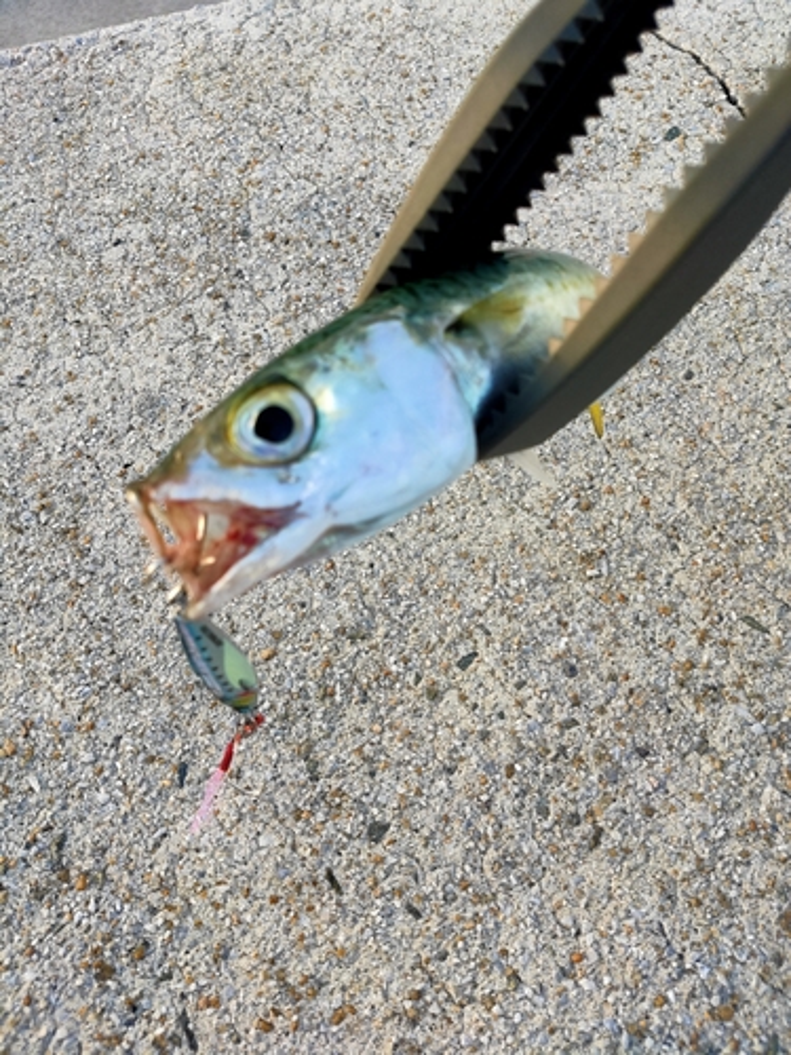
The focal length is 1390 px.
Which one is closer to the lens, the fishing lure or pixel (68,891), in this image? the fishing lure
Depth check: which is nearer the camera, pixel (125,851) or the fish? the fish
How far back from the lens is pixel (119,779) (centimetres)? 44.0 cm
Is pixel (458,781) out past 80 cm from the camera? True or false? false
